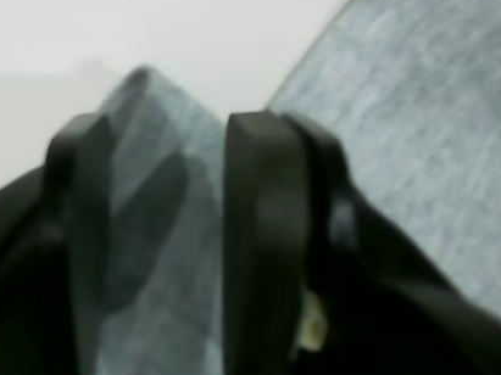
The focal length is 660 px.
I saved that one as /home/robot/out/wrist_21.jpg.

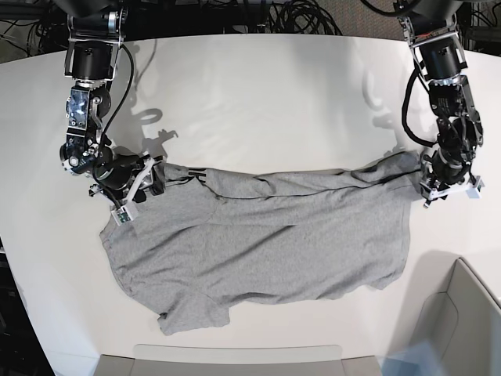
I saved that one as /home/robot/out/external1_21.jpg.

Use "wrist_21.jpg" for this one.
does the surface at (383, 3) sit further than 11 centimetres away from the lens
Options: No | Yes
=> Yes
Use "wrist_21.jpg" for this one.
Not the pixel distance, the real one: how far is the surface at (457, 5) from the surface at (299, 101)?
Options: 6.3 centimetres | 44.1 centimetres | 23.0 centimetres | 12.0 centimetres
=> 6.3 centimetres
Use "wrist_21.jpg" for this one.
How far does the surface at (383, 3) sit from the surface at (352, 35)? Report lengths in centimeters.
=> 1.4 centimetres
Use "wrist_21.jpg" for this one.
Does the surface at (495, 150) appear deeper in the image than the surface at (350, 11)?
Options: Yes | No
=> Yes
